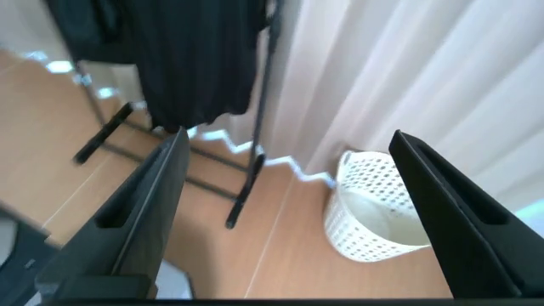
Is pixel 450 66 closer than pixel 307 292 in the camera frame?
Yes

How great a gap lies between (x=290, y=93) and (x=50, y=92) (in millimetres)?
1247

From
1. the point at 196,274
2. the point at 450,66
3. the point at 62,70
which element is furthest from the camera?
the point at 62,70

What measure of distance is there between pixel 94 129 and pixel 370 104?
1243 millimetres

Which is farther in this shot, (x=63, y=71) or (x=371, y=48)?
(x=63, y=71)

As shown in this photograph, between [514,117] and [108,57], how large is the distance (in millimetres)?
1146

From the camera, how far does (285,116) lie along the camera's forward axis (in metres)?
1.161

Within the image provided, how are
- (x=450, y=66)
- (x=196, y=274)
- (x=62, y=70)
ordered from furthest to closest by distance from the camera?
(x=62, y=70), (x=196, y=274), (x=450, y=66)

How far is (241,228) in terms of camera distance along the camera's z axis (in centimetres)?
118.4

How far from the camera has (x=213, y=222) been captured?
1.176 meters

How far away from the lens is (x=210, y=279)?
1.046 metres

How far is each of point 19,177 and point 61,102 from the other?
0.436 meters

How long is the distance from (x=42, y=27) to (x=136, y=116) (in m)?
0.540

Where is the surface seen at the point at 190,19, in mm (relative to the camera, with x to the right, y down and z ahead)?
(-196, -335, 676)

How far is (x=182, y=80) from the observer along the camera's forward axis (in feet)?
2.636

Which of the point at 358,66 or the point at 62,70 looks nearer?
the point at 358,66

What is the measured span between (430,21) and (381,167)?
2.205 ft

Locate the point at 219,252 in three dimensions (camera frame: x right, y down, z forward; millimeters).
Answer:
(-202, 396, 1108)

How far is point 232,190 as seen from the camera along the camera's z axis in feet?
4.194

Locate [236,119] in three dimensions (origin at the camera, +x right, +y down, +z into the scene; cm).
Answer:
(-15.3, -16.2, 126.8)

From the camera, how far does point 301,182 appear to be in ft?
4.549

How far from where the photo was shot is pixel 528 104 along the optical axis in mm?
727

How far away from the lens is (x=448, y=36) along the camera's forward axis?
0.667m
